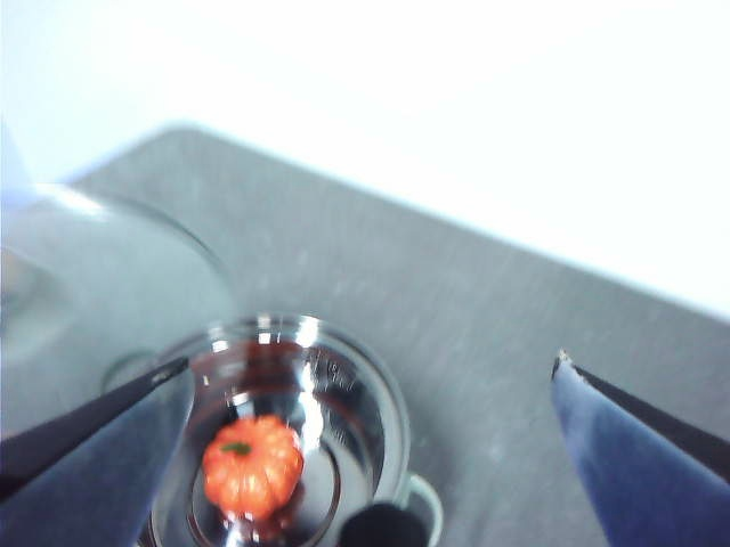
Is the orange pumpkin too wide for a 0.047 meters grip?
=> yep
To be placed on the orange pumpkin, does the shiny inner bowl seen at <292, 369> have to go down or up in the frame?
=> down
